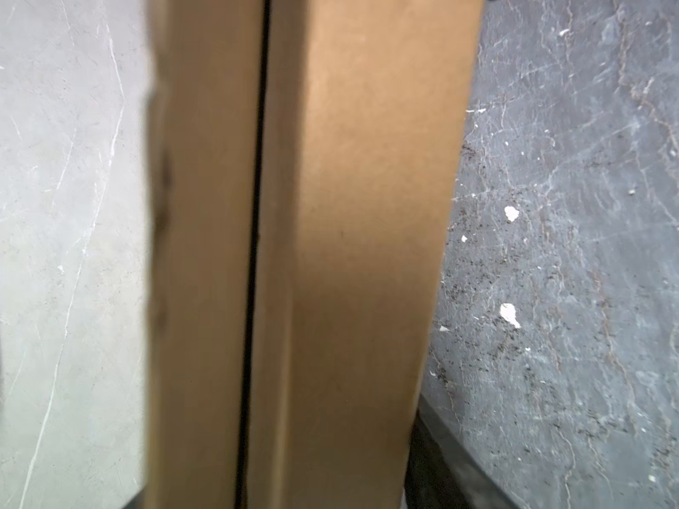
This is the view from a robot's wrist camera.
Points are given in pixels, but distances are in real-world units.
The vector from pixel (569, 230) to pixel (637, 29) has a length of 0.083m.
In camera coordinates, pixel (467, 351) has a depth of 0.182m.
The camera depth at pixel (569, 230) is 0.148m.
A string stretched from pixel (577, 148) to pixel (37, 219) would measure 0.594m.
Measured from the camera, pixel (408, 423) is 0.078m away.
